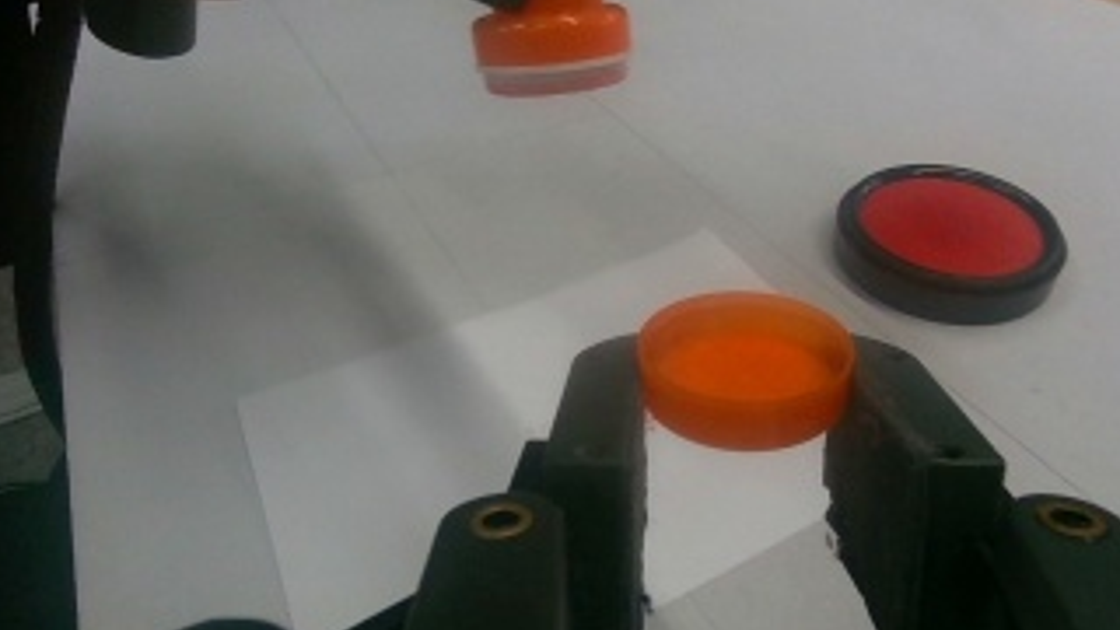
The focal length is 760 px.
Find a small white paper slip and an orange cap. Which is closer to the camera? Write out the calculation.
Small white paper slip: pixel (386, 435), depth ~ 18.8 cm
Orange cap: pixel (551, 47), depth ~ 11.5 cm
Comparison: 11.5 < 18.8
Closer to the camera: orange cap
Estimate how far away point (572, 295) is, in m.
0.23
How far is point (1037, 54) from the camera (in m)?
0.35
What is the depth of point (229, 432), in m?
0.19
